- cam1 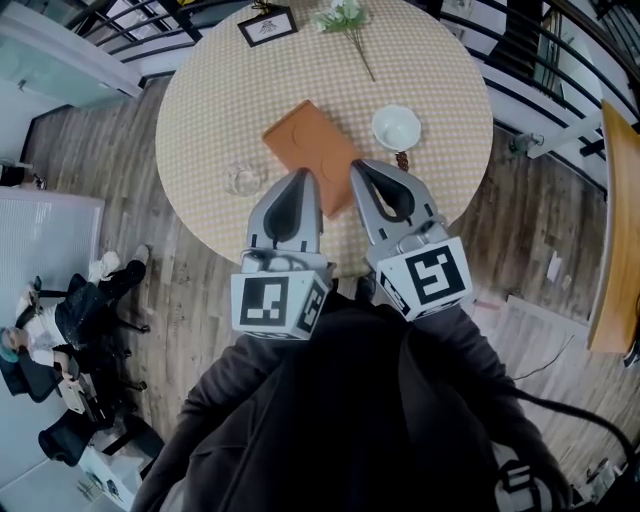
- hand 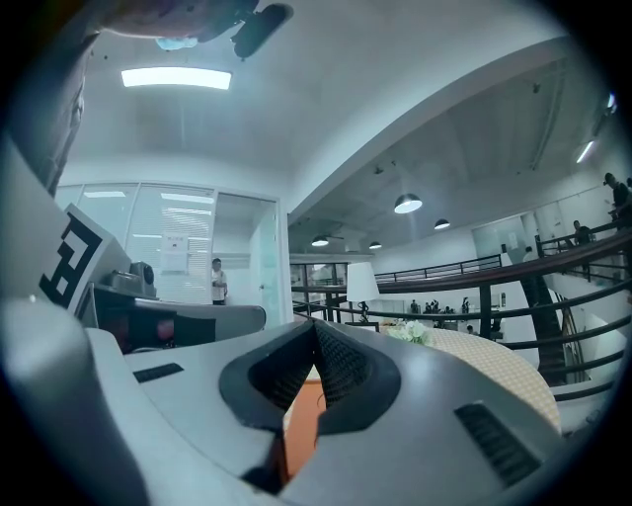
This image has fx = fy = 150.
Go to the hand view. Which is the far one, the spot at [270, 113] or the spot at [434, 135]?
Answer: spot at [434, 135]
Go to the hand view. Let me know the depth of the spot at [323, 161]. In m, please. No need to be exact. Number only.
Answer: 1.6
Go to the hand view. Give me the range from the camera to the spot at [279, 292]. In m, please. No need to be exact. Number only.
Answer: 1.9
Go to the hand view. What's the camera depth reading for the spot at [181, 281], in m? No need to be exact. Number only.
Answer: 1.3
